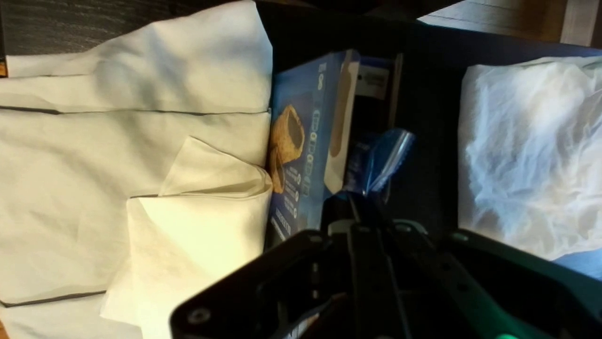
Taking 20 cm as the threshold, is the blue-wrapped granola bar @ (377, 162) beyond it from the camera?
Nope.

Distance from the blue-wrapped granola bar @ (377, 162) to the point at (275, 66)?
Around 20.0 cm.

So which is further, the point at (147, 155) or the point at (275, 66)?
The point at (275, 66).

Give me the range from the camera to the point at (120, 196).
Around 27.4 cm.

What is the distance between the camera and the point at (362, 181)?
Around 15.5 cm.

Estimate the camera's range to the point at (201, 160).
Around 28.6 cm.

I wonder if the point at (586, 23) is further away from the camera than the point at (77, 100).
Yep.

